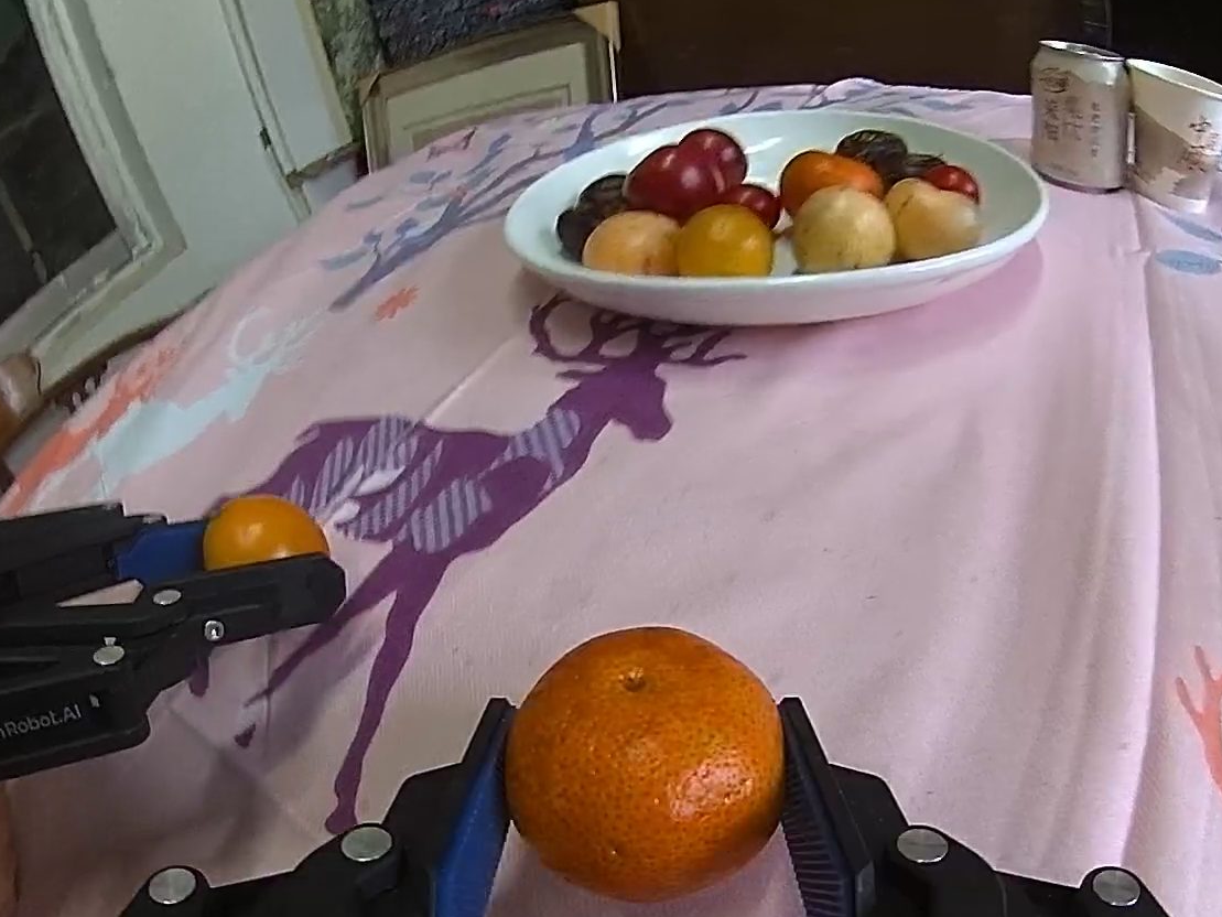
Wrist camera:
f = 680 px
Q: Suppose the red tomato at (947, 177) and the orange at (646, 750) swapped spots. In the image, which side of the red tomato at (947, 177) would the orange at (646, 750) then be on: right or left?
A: Right.
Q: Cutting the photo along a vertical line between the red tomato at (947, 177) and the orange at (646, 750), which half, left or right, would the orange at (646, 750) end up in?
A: Left.
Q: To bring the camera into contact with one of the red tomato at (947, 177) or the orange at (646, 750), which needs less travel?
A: The orange.
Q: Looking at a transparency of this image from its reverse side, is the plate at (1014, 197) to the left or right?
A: Left.
